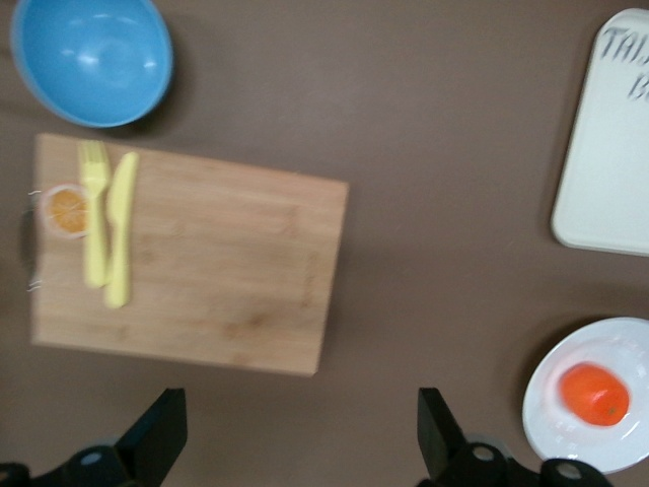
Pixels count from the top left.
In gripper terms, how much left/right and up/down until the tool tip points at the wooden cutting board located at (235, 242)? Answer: Left: 3.7 inches / up: 1.7 inches.
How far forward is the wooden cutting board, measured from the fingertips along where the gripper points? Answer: 11.1 inches.
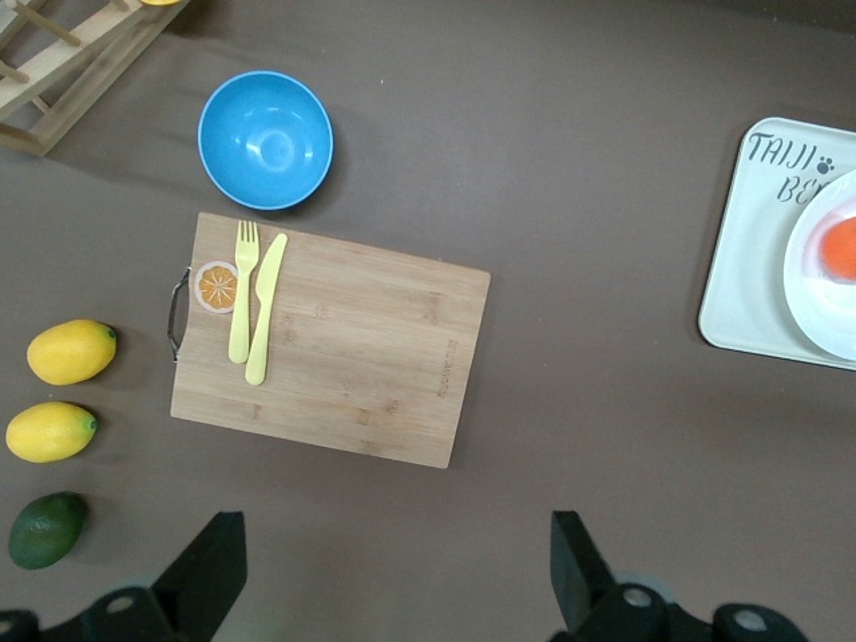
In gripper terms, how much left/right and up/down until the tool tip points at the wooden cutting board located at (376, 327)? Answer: Left: 2.1 inches / up: 1.0 inches.
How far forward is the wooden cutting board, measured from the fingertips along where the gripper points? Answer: 16.8 inches.
